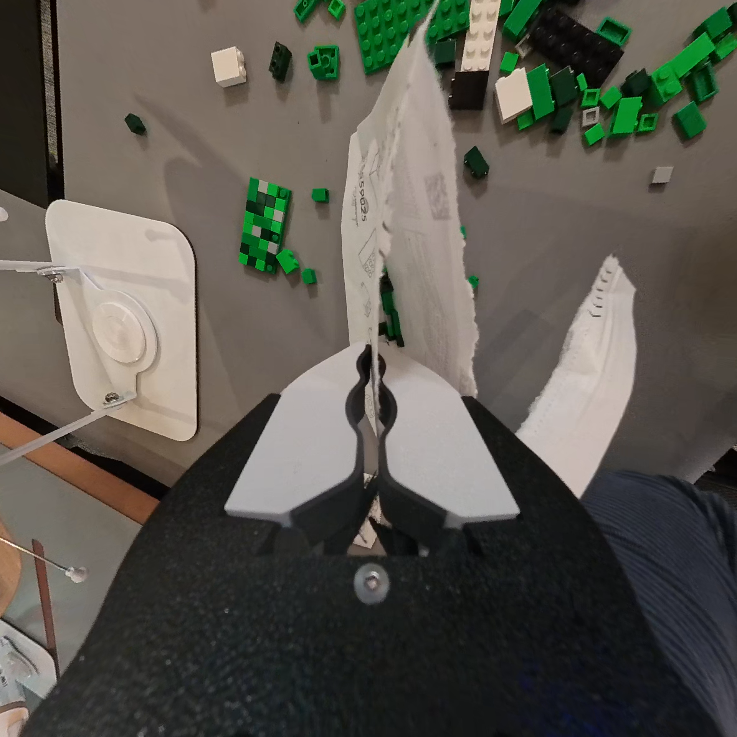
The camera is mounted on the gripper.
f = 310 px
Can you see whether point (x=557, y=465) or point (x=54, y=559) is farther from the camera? point (x=54, y=559)
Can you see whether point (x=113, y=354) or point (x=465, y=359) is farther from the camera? point (x=113, y=354)
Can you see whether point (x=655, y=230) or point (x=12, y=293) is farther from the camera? point (x=12, y=293)
